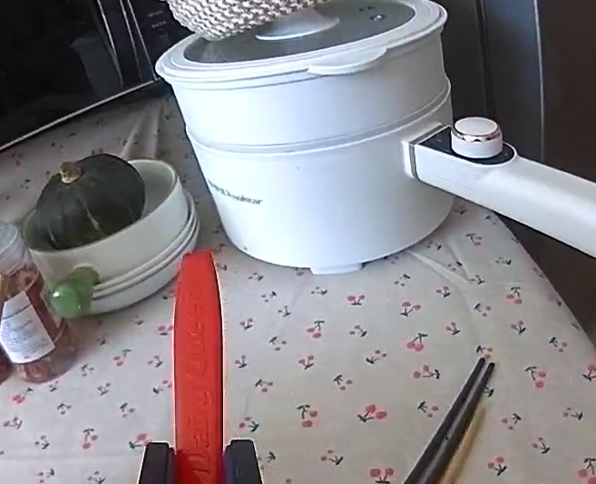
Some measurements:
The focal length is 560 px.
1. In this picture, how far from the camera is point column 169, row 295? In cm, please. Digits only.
46.3
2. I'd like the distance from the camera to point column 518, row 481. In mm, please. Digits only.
269
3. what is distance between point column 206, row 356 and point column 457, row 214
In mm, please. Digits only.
402
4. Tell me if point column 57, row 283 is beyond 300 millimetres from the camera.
yep
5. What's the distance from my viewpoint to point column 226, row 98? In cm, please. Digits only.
37.0
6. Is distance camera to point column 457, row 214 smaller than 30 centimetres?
nope
